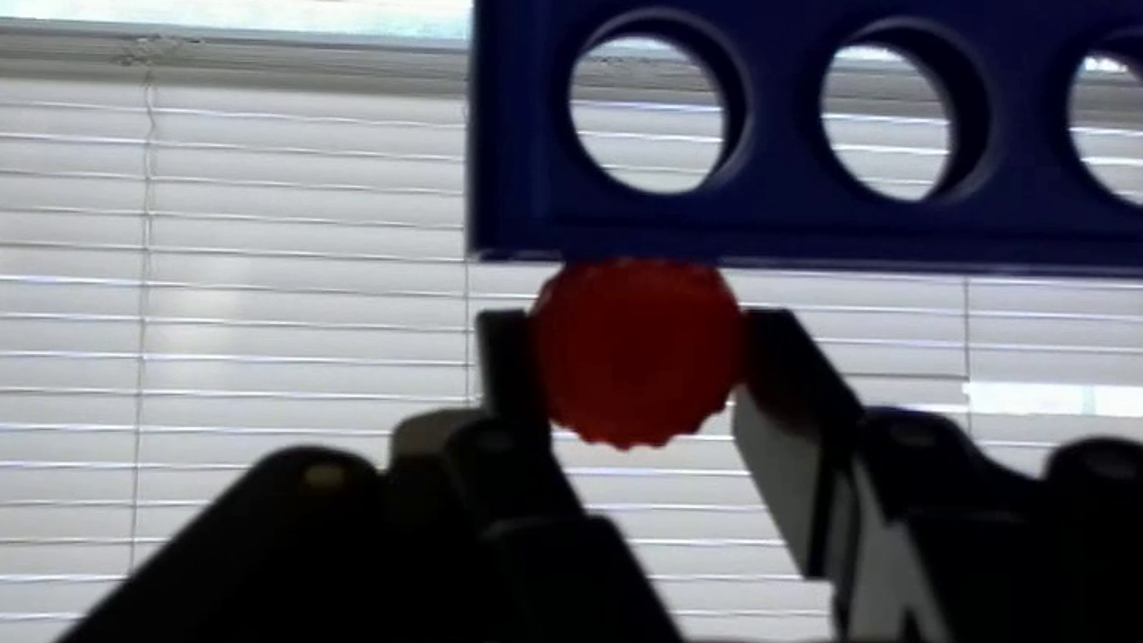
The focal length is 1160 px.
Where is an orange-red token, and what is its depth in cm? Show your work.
Location: (634, 315)
Edge pixels: (635, 259), (635, 445)
Size in the image = 445 - 259 = 186 px
True size ≈ 2.6 cm
Distance from the camera = focal length * true size / size in the image = 1160 * 2.6 / 186 = 16.2 cm
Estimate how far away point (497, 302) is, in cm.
71.5
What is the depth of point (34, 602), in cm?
65.8
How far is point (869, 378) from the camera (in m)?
0.75
